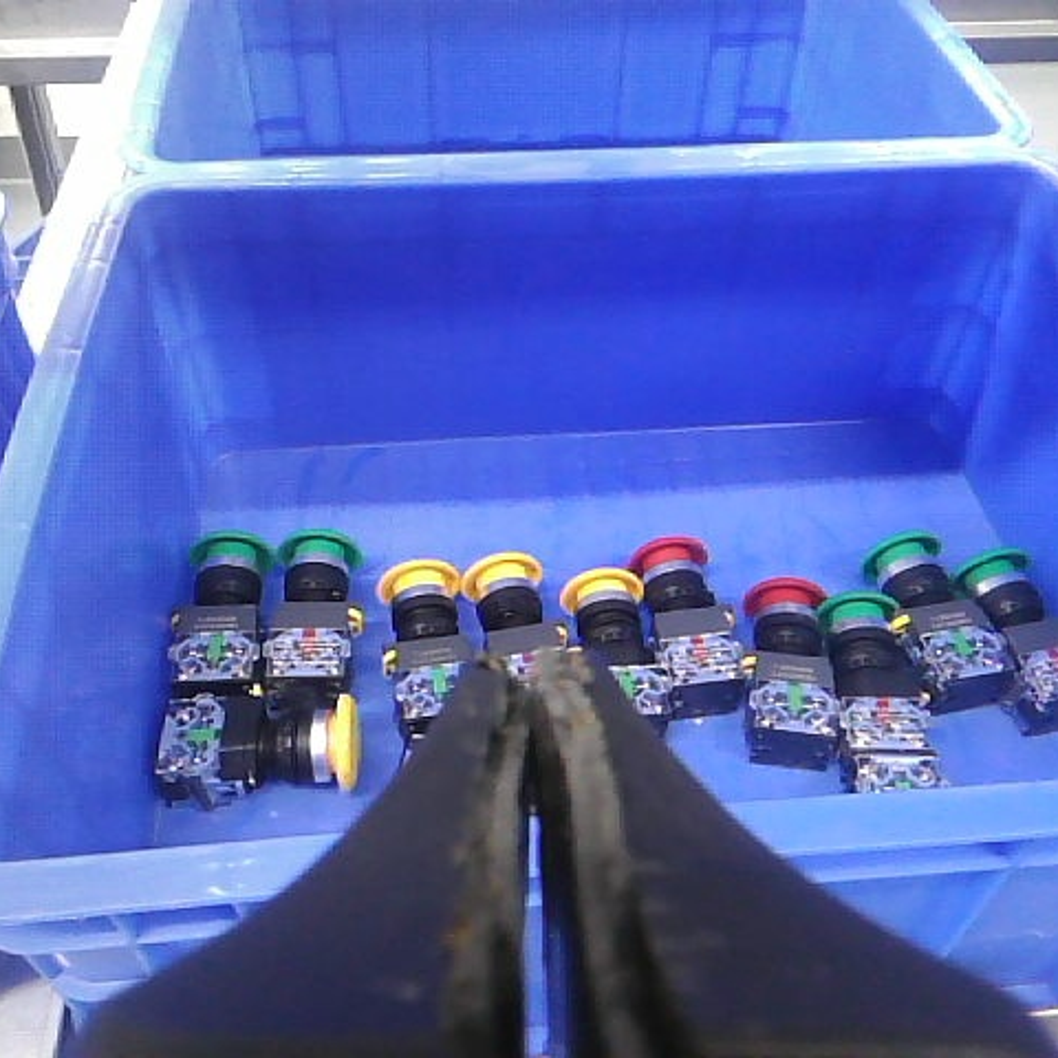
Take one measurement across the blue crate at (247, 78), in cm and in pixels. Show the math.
True size ≈ 42.6 cm
Opposite edges: (142, 85), (997, 85)
Size in pixels = 997 - 142 = 855 px
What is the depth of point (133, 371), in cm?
44.2
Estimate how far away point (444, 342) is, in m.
0.534
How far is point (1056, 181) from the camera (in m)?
0.480
